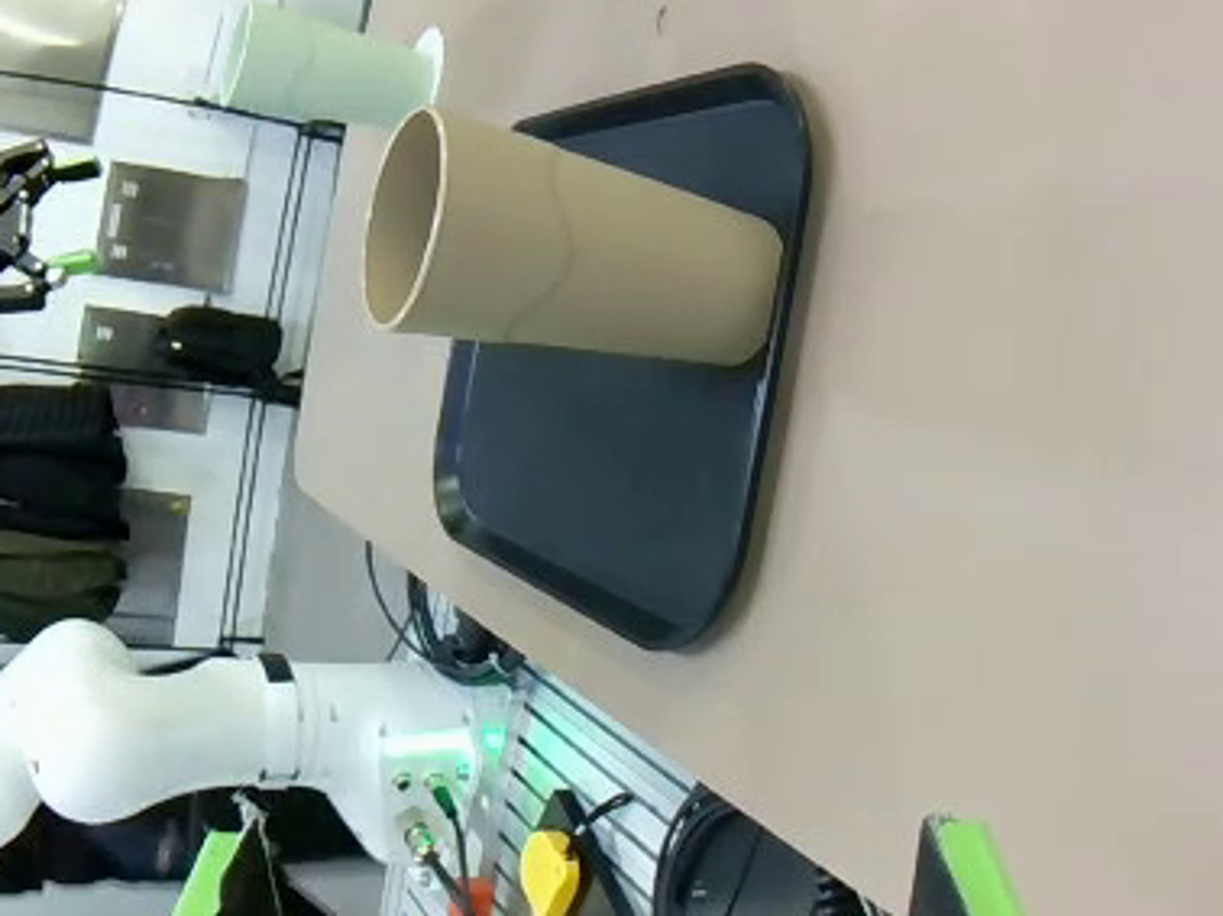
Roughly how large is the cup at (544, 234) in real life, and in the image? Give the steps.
True size ≈ 16.5 cm
Endpoints: (371, 217), (777, 259)
Apparent size = √((777 − 371)² + (259 − 217)²) = 408 px
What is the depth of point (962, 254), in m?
0.388
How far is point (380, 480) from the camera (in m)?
0.895
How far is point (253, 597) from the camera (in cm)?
442.2
